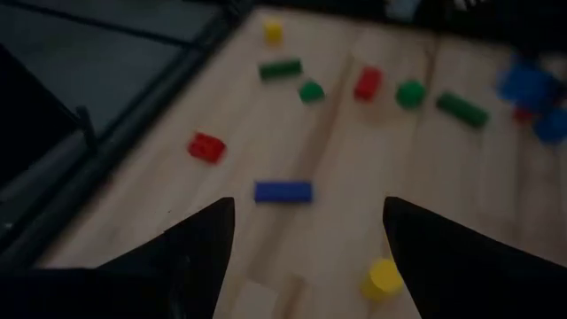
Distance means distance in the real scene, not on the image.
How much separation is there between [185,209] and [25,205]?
157.6cm

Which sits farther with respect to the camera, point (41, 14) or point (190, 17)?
point (41, 14)

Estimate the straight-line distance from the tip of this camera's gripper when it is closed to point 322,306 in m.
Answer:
0.240

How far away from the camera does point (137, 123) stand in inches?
17.80

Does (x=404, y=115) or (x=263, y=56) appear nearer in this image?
(x=404, y=115)

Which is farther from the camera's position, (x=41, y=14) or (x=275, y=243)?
(x=41, y=14)

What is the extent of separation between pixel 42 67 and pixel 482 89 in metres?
2.627

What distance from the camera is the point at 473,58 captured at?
50.6cm

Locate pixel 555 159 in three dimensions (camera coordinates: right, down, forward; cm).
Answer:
(36.5, -0.3, 38.4)

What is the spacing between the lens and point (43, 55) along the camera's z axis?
2.099 metres

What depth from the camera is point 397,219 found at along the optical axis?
0.311 ft

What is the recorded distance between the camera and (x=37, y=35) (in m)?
2.257

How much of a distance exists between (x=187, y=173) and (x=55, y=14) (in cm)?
299.6

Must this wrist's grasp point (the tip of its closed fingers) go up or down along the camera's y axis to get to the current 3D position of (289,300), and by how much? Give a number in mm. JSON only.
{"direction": "down", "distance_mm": 132}

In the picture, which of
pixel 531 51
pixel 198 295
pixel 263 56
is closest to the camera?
pixel 198 295

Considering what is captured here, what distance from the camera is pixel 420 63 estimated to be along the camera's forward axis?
508 millimetres

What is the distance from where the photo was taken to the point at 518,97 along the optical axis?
263 mm

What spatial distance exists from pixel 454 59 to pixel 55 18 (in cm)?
310.0

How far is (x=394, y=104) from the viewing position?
459mm

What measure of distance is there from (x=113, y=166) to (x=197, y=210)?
154mm

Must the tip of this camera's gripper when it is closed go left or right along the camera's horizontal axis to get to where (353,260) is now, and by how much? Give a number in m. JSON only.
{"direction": "right", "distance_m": 0.068}

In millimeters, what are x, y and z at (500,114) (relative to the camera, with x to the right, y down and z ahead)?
(327, -72, 433)

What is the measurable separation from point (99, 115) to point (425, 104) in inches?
72.64

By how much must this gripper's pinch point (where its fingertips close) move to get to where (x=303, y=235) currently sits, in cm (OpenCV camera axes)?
(1.2, 7.0, 24.1)

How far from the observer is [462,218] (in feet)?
1.141

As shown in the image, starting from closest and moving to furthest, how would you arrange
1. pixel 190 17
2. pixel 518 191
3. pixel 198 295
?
pixel 198 295 < pixel 518 191 < pixel 190 17

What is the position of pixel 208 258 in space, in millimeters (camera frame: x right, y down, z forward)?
(-22, 27, 81)
